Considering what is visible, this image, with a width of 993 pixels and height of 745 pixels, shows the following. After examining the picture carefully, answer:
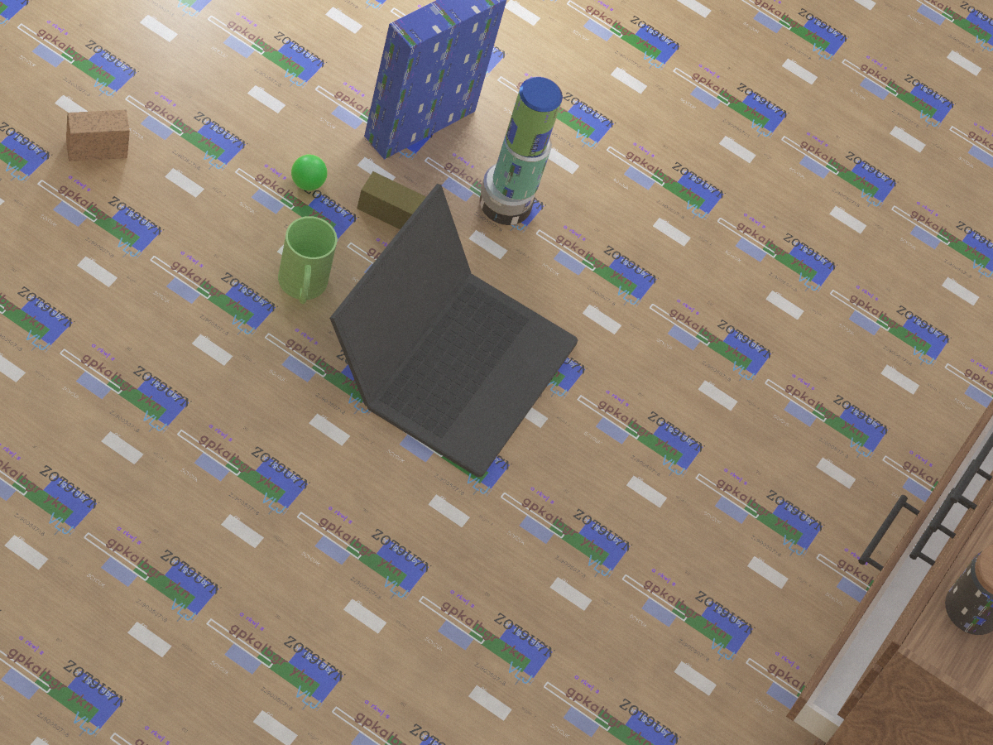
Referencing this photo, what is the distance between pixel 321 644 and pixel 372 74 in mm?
1029

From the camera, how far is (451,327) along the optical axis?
370.1 centimetres

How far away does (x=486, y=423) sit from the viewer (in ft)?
11.889

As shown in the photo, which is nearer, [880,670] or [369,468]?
[880,670]

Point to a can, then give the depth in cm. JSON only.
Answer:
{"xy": [519, 172], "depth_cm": 371.3}

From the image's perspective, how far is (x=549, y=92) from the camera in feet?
11.816

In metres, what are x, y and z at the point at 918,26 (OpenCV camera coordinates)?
(0.738, -0.606, 4.218)

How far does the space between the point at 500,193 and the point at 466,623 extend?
28.29 inches

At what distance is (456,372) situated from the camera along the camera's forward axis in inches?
144.15

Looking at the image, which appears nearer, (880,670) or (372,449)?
(880,670)

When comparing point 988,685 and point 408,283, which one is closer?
point 988,685

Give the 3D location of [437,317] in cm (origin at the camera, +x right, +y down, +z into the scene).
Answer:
(-9.1, -8.5, 370.6)

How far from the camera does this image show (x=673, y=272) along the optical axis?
12.619ft

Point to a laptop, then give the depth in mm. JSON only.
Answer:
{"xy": [445, 343], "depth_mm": 3683}

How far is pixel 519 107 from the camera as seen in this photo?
141.96 inches

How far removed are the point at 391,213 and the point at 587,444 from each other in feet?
1.580

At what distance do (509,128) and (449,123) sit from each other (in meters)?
0.269

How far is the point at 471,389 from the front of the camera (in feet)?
11.972

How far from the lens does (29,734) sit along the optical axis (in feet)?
10.676
